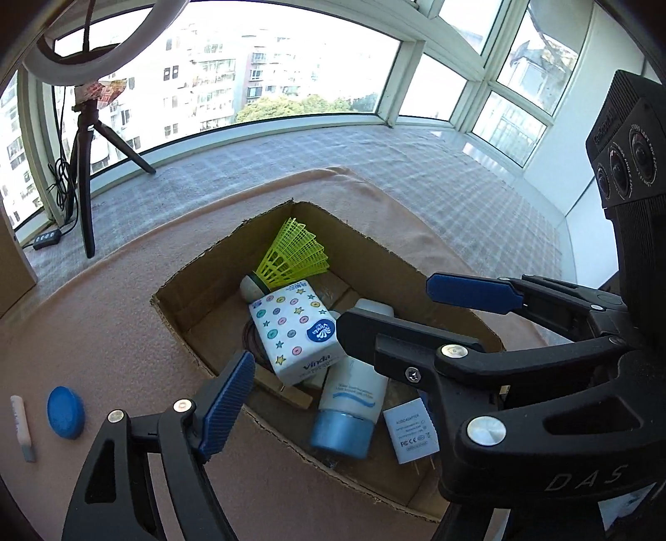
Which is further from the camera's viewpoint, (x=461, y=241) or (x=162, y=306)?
(x=461, y=241)

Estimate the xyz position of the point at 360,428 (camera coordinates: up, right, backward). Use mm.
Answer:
(-101, 18, -158)

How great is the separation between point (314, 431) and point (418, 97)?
1.110 m

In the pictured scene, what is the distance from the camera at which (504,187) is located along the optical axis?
694 mm

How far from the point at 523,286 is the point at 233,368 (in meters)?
0.143

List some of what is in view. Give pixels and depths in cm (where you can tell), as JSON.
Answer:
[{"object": "sunscreen tube", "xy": [354, 400], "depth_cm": 17.0}, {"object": "table", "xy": [104, 333]}, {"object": "cardboard box", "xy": [175, 310], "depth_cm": 17.7}]

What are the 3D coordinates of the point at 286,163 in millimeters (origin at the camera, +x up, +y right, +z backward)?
(214, -85, -415)

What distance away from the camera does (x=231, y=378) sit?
86 mm

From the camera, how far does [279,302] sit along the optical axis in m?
0.198

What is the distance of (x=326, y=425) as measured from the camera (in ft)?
0.518

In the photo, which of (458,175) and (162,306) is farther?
(458,175)

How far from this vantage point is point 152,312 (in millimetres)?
202

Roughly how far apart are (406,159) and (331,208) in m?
0.339

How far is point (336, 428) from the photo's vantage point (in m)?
0.155

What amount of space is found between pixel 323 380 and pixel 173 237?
0.235 meters

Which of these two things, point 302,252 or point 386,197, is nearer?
point 302,252

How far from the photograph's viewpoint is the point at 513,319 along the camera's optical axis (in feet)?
1.016

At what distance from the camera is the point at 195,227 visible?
0.906ft
